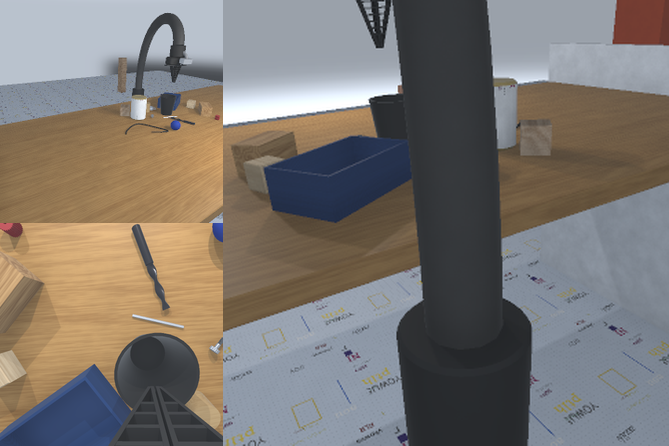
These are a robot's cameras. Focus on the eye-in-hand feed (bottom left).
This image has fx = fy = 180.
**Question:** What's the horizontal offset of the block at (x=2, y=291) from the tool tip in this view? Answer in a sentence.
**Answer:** I'd say 16.1 cm to the left.

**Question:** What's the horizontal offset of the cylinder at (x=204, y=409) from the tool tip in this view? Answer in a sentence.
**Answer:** I'd say 7.7 cm to the right.

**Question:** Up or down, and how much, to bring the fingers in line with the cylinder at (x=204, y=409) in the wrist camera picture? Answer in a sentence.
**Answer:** It's 7.9 cm down.

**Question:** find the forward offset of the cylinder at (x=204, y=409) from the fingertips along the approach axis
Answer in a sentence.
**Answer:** The cylinder at (x=204, y=409) is 12.4 cm ahead.

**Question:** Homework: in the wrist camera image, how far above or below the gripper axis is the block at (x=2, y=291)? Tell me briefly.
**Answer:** 6.8 cm up relative to the gripper axis.

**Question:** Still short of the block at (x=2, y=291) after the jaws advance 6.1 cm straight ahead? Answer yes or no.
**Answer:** yes

